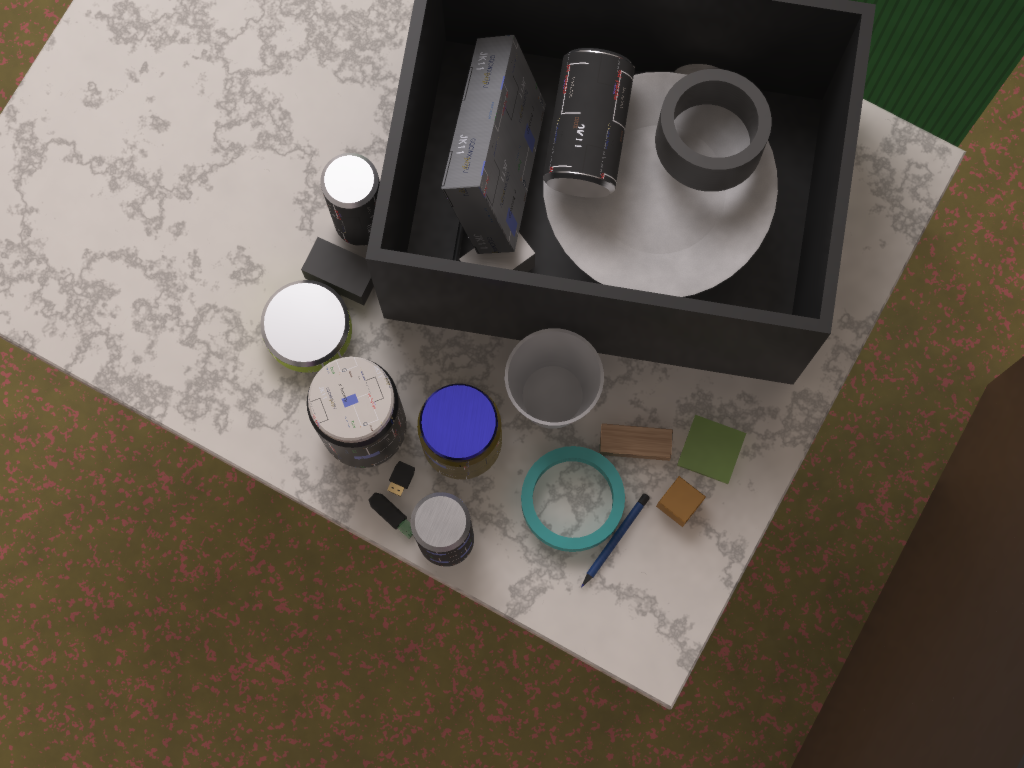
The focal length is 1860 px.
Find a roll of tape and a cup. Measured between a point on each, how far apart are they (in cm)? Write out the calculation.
Roll of tape: at (577, 457), depth ≈ 175.1 cm
Cup: at (554, 377), depth ≈ 178.6 cm
Difference across the image ≈ 7.8 cm
Depth difference = 178.6 − 175.1 = 3.5 cm
Total distance = √(difference across the image² + depth difference²) = √(7.8² + 3.5²) = 8.5 cm
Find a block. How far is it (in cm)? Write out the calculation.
Location: (339, 270)
Edge pixels: (308, 256), (373, 286)
Size in the image = √((373 − 308)² + (286 − 256)²) = 72 px
Real size ≈ 6.9 cm
Distance = focal length × real size / size in the image = 1860 × 6.9 / 72 = 178.2 cm
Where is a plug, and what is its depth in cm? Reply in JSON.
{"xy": [400, 478], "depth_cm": 176.4}
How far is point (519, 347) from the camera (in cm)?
170.2
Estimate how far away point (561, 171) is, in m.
1.649
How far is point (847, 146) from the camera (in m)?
1.605
